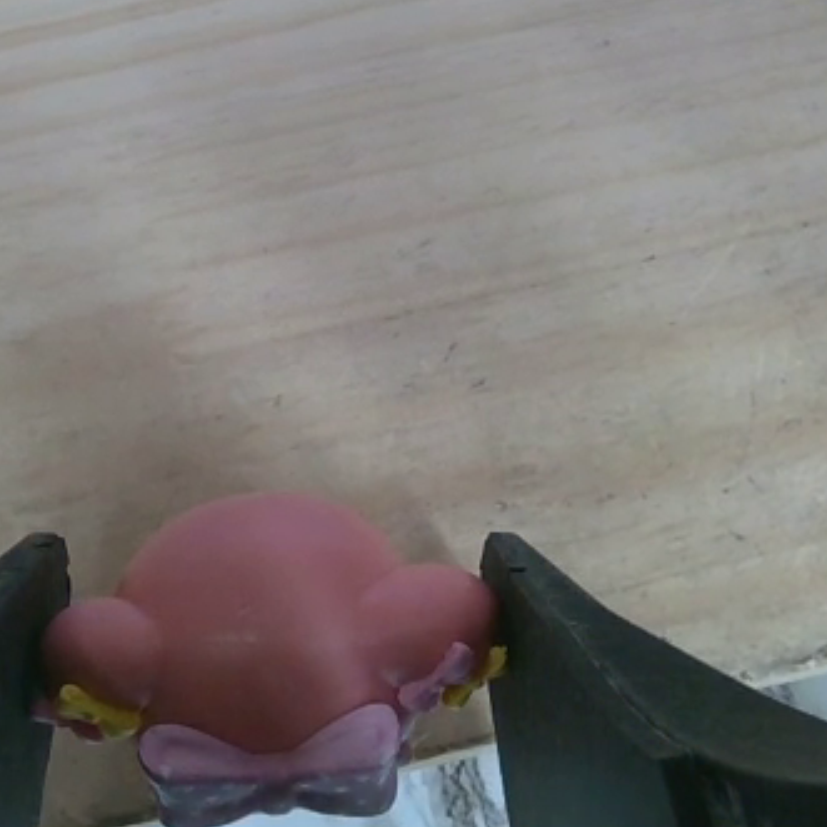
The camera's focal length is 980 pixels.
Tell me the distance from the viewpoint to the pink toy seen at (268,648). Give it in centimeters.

about 11 cm

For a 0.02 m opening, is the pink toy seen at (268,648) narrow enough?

no

